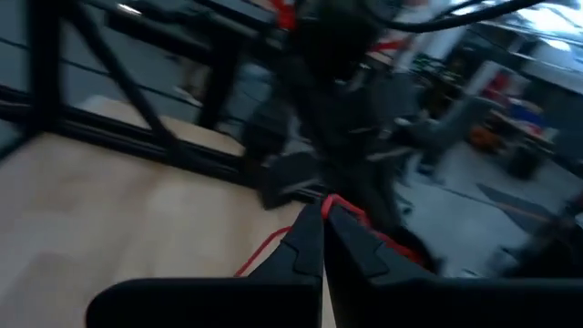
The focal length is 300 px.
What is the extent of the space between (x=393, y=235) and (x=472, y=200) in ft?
12.550

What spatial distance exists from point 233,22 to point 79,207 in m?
0.641

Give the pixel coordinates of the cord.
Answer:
(334, 199)

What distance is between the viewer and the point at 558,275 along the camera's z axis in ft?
2.496

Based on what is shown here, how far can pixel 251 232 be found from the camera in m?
0.503

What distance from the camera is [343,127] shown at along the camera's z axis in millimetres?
271

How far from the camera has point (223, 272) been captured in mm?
416

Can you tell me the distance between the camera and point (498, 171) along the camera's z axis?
488.5 centimetres

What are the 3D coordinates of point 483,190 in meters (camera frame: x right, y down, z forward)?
(2.525, 0.340, 3.938)

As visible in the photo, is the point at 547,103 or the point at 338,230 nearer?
the point at 338,230

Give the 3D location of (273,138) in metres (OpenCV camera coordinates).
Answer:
(-0.038, -0.049, 0.545)

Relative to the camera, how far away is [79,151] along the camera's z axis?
0.489 meters

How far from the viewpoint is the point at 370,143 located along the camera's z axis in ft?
0.885

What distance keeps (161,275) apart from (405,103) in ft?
1.147

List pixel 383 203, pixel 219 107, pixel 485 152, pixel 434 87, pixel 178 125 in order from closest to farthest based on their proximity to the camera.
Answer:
pixel 383 203
pixel 178 125
pixel 219 107
pixel 434 87
pixel 485 152

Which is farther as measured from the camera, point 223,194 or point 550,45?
point 550,45

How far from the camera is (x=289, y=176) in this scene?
0.237 metres

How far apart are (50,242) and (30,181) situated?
4.56 inches
